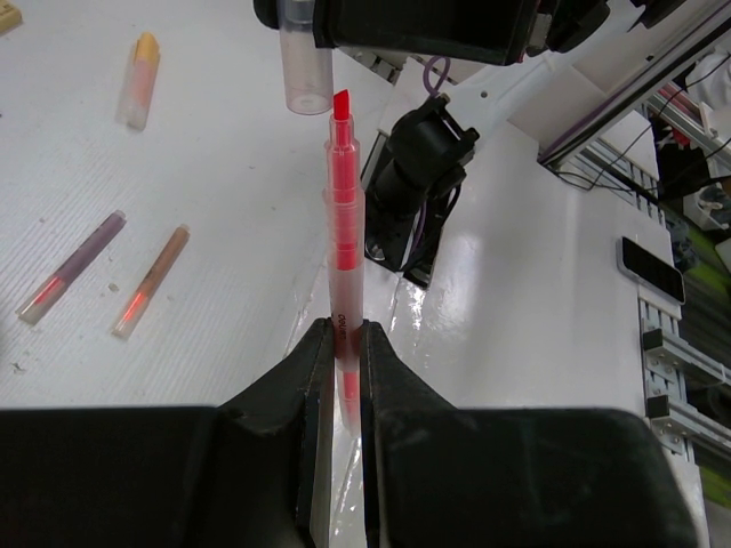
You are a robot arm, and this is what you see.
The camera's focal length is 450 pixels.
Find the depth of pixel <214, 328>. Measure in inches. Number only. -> 15.9
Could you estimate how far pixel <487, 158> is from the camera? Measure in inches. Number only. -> 27.3
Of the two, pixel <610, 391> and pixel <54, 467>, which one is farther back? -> pixel <610, 391>
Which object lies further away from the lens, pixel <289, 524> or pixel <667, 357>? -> pixel <667, 357>
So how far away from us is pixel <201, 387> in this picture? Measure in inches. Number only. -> 14.9
